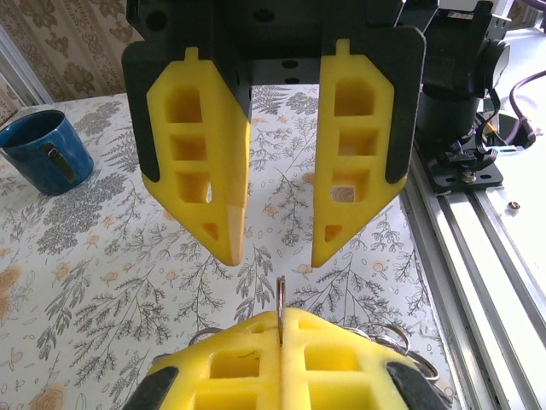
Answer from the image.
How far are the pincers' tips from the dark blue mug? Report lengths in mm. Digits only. 437
